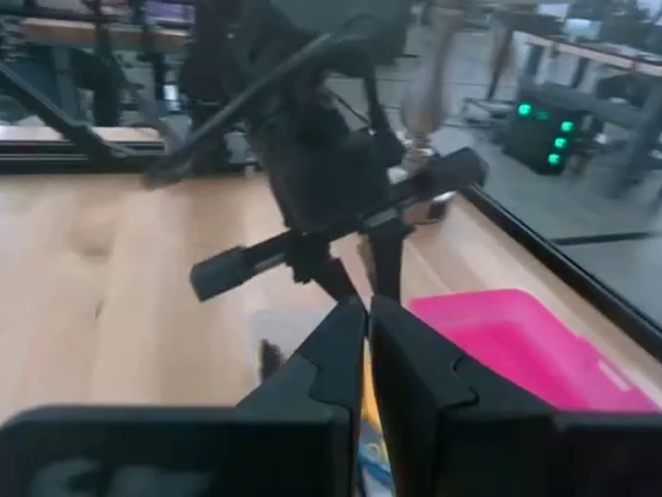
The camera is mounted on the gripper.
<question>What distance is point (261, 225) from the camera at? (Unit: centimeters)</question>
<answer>54 centimeters</answer>
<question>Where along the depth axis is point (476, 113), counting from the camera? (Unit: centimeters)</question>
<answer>416 centimeters</answer>
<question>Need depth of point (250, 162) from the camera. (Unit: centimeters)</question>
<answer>65 centimeters</answer>
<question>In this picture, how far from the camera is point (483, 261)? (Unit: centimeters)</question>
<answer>53 centimeters</answer>
